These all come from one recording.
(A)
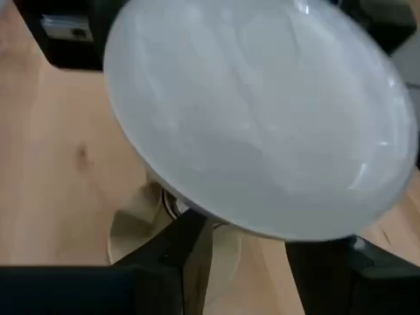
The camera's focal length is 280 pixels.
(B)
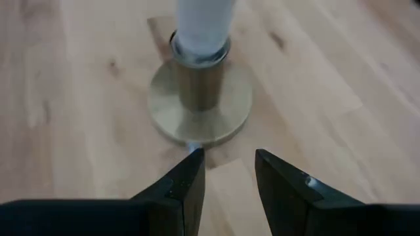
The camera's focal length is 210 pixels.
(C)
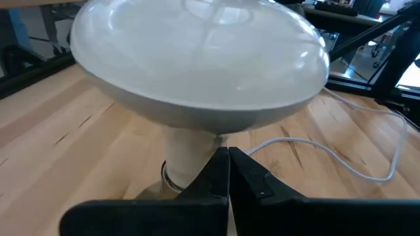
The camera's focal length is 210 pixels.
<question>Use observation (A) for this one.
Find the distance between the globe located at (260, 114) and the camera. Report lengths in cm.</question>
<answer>Roughly 7.0 cm</answer>
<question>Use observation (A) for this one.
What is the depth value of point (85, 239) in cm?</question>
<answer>Roughly 18.3 cm</answer>
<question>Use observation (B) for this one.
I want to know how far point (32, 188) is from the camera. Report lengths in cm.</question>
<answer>Roughly 15.3 cm</answer>
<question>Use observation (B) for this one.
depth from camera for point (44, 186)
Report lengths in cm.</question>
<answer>Roughly 15.4 cm</answer>
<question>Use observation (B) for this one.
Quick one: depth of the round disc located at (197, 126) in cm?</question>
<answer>Roughly 17.6 cm</answer>
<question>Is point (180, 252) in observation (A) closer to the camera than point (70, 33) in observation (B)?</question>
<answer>Yep</answer>
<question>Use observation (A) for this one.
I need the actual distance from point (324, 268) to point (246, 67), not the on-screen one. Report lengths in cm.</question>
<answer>Roughly 5.6 cm</answer>
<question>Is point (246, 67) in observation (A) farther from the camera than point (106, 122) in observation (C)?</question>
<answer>Nope</answer>
